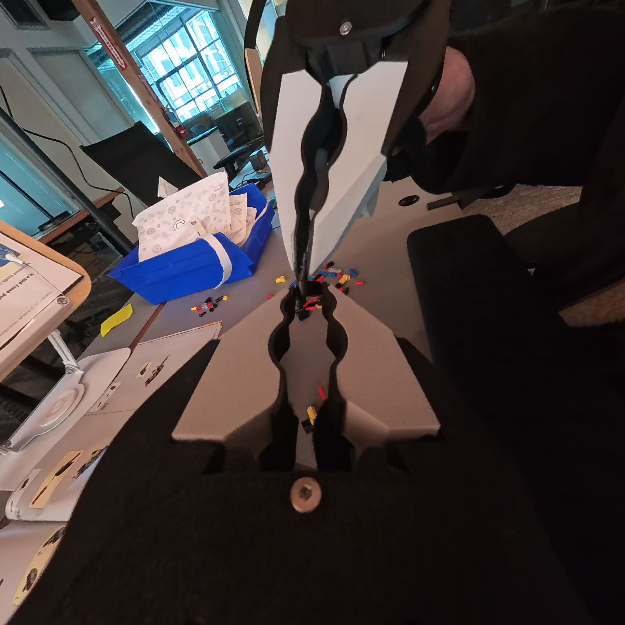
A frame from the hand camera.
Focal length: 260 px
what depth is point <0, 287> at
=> 13.7 inches
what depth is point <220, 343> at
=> 3.7 inches
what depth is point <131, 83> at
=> 129.4 inches
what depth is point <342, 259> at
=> 16.3 inches
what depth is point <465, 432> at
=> 2.6 inches
